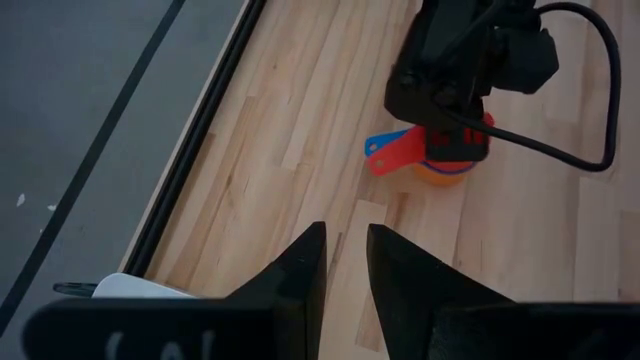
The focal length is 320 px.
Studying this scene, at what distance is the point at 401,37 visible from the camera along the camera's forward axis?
0.528 metres

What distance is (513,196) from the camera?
0.423 metres

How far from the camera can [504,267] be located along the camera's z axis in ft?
1.295

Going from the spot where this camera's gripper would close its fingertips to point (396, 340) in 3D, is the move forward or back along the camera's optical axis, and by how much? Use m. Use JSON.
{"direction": "back", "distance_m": 0.030}

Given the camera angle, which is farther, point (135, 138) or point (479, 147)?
point (135, 138)

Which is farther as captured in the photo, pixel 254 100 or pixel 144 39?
pixel 144 39

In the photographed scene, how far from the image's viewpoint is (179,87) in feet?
5.365

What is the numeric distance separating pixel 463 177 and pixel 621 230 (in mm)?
195

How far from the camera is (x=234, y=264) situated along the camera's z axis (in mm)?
431

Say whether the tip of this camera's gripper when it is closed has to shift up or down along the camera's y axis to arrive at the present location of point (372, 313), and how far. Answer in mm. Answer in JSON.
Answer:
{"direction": "down", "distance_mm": 140}

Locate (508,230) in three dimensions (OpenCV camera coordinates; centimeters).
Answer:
(23.7, 6.0, 40.9)

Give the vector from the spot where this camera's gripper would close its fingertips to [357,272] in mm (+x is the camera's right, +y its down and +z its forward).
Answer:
(35, 94, 301)

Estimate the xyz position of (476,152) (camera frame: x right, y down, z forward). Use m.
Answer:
(0.141, -0.028, 0.294)

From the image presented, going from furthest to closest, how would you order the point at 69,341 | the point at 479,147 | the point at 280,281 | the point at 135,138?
the point at 135,138 > the point at 479,147 > the point at 280,281 > the point at 69,341

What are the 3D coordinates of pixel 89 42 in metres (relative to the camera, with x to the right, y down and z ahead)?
(-1.325, -0.800, 1.823)

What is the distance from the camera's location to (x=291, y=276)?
2.68 inches

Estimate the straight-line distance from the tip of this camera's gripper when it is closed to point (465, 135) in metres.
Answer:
0.233

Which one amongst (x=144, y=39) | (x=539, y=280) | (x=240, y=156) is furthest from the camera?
(x=144, y=39)

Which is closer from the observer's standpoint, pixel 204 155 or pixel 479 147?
pixel 479 147

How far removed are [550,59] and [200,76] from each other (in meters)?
1.663

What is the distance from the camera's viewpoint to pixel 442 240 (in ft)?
1.357

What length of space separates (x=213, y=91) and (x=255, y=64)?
3.32 inches

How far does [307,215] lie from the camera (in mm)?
444

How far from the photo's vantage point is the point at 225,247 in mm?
440

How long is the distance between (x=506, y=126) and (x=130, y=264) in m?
0.553

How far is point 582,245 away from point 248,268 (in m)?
0.420

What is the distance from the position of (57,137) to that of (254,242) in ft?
5.678
